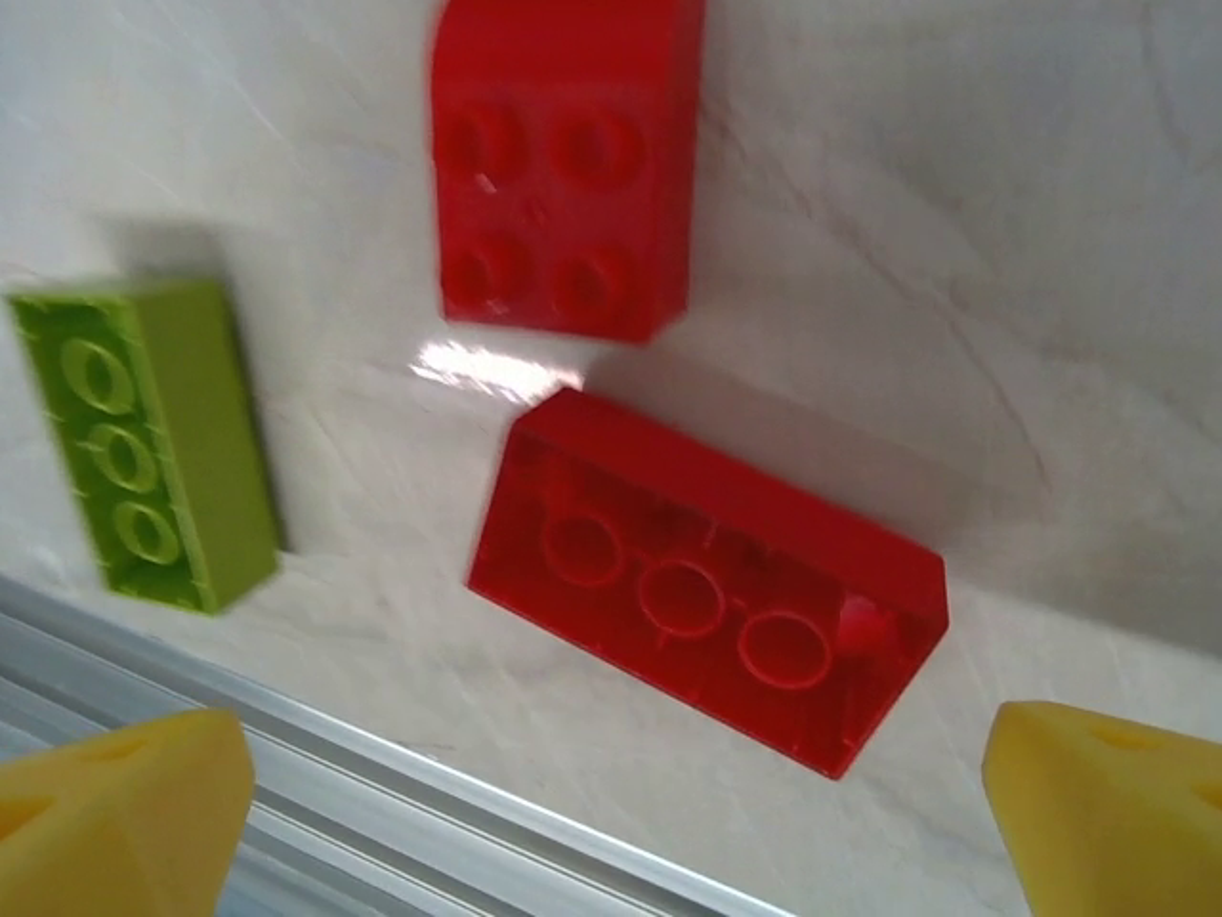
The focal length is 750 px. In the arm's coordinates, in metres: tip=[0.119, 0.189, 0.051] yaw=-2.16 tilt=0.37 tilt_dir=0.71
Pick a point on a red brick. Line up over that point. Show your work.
Red brick: at (707, 583)
Spot straight below the gripper: (665, 644)
Gap right in the image ≈ 0.004 m
Gap up in the image ≈ 0.009 m
Image right, in the arm's axes = (cos(yaw), sin(yaw)) = (cos(-2.16), sin(-2.16)) = (-0.556, -0.831)
Image up, in the arm's axes = (-sin(yaw), cos(yaw)) = (0.831, -0.556)
Move = gap right · image right + gap up · image up = 0.004 · (-0.556, -0.831) + 0.009 · (0.831, -0.556) = (0.005, -0.008) m
Target = tip + move = (0.119, 0.189) + (0.005, -0.008) = (0.124, 0.181) m
Distance to move = √(0.005² + (-0.008)²) = 0.009 m
Lined up before moving (within 0.02 m)? 0.009 < 0.02, so yes
